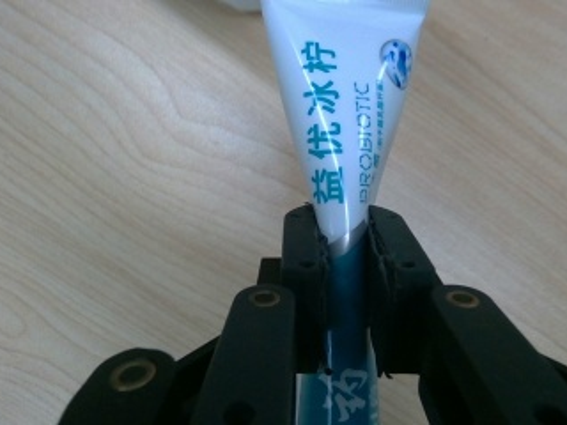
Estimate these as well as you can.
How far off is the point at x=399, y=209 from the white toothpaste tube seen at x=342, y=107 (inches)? approximately 4.1 in
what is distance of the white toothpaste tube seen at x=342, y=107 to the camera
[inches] approximately 3.3 in
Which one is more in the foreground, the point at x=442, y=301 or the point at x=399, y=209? the point at x=442, y=301
